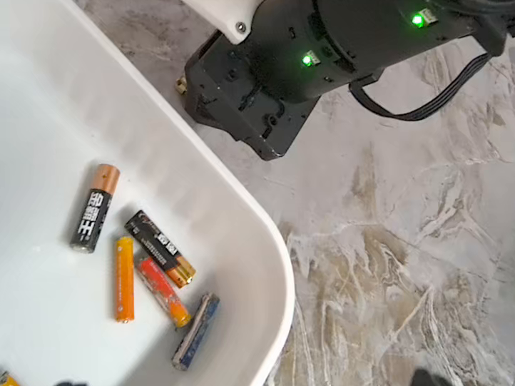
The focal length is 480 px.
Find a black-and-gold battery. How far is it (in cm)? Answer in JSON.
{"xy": [144, 230], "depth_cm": 28.5}
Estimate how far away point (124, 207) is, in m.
0.29
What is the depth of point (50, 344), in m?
0.25
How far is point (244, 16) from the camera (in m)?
0.25
